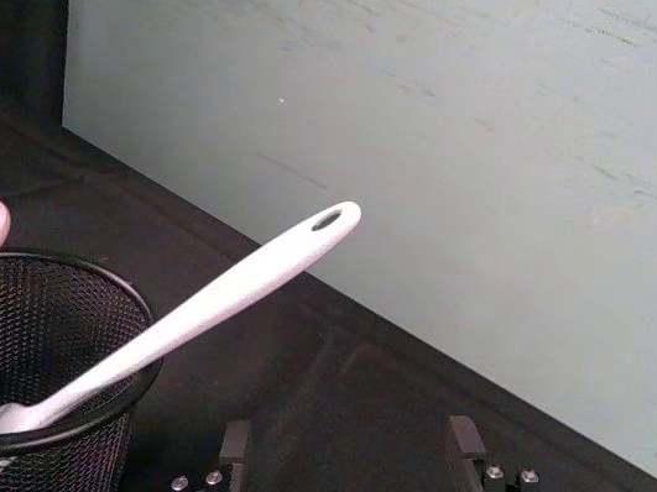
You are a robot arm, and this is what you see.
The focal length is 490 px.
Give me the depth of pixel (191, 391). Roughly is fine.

The depth is 292 mm.

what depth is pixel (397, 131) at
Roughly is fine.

660 mm.

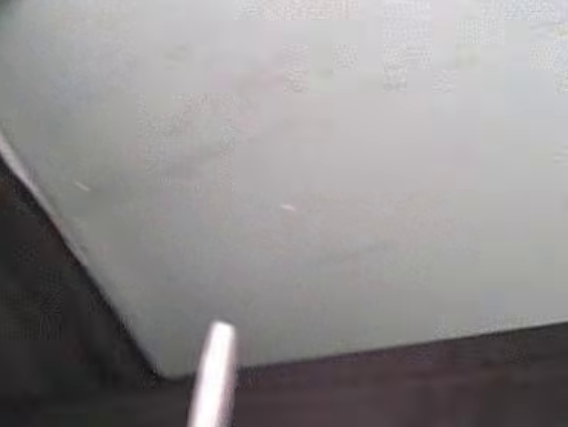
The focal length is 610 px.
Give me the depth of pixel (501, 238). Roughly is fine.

The depth is 731 mm.

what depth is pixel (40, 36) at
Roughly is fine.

841 mm.

